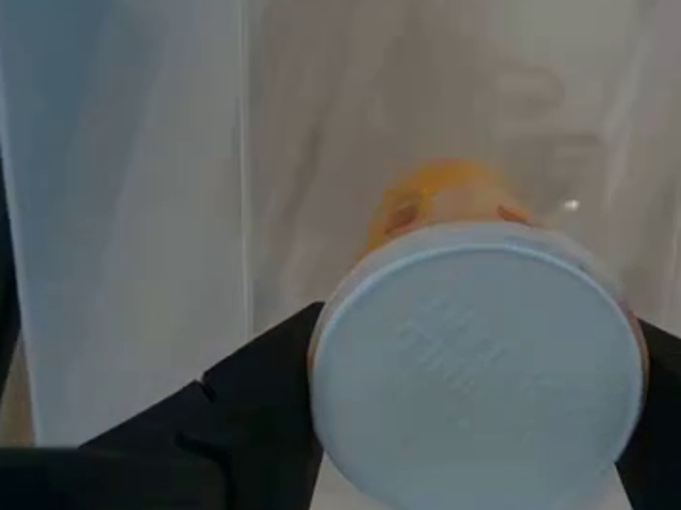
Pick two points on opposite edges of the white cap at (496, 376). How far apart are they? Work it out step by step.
True span: about 4.4 cm
Edge pixels: (311, 376), (645, 376)
Span in the image = 645 - 311 = 334 px
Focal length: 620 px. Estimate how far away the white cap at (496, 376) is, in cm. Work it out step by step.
Distance from the camera = focal length * true span / span in the image = 620 * 4.4 / 334 = 8.2 cm
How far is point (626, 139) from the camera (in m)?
0.161
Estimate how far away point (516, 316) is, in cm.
7.8
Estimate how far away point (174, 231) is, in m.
0.168
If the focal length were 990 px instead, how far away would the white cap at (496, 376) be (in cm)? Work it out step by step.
Distance from the camera = focal length * true span / span in the image = 990 * 4.4 / 334 = 13.0 cm
